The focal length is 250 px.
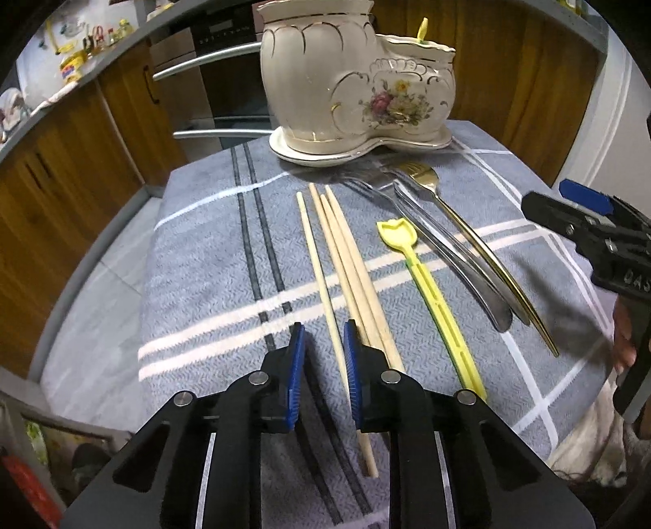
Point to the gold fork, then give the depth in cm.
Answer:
(468, 228), 16.4 cm

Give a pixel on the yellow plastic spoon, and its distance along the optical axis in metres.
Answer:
[431,293], 0.135 metres

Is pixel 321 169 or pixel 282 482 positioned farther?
pixel 321 169

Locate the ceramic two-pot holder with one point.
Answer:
(358,86)

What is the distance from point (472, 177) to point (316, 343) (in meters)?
0.213

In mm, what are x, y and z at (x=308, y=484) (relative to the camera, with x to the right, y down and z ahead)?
(-8, 101, 85)

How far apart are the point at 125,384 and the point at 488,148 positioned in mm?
1042

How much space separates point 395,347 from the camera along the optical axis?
122 mm

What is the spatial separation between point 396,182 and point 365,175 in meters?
0.028

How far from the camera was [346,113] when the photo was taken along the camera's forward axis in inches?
6.17

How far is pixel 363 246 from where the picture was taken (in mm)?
162

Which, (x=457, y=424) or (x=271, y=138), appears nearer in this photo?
(x=457, y=424)

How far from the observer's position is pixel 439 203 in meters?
0.179

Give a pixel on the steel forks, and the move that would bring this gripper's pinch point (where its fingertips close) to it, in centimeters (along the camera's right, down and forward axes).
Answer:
(440, 248), offset (7.4, -4.8, 1.9)

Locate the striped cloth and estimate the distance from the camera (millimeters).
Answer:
[204, 277], 152 millimeters

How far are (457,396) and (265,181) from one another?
206 millimetres

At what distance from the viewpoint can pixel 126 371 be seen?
569 mm

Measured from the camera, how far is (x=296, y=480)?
0.086 meters

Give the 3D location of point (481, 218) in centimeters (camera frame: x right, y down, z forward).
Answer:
(12.7, -4.2, 17.5)

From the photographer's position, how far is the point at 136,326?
25.94 inches

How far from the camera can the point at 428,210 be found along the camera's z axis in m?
0.180
